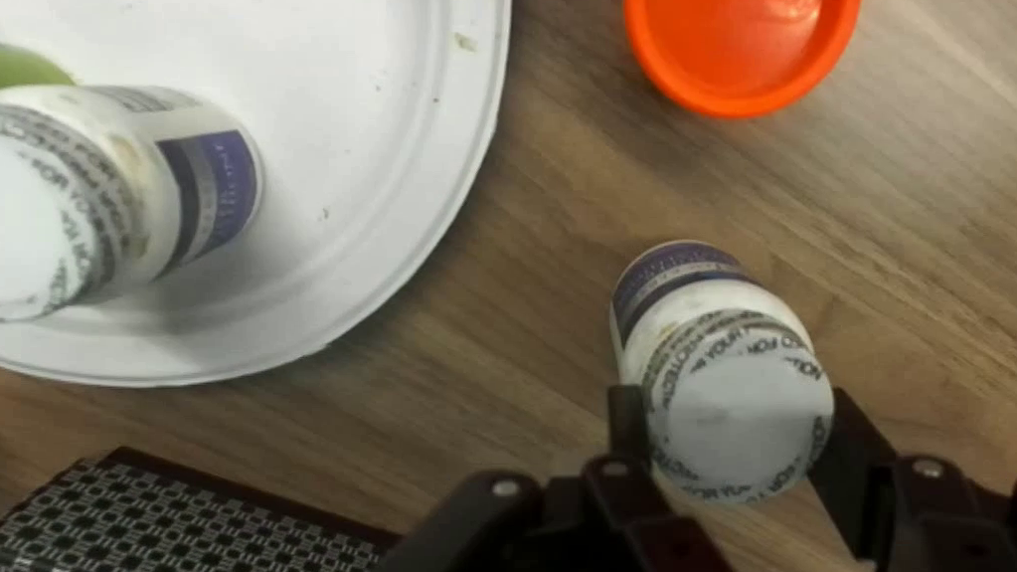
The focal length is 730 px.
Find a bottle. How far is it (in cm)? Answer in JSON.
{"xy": [715, 350], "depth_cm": 14.6}
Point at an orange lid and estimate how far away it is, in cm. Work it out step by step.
Location: (737, 32)
Edges: (632, 44), (846, 44)
Apparent size = 846 − 632 = 214 px
True size ≈ 4.7 cm
Depth = focal length × true size ÷ apparent size = 730 × 4.7 ÷ 214 = 16.0 cm
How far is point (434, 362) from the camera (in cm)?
23.7
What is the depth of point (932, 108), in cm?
22.0
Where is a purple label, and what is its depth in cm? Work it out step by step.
Location: (211, 161)
Edges: (206, 135), (213, 249)
Apparent size = √((213 − 206)² + (249 − 135)²) = 114 px
True size ≈ 2.9 cm
Depth = focal length × true size ÷ apparent size = 730 × 2.9 ÷ 114 = 18.6 cm
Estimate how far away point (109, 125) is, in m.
0.150
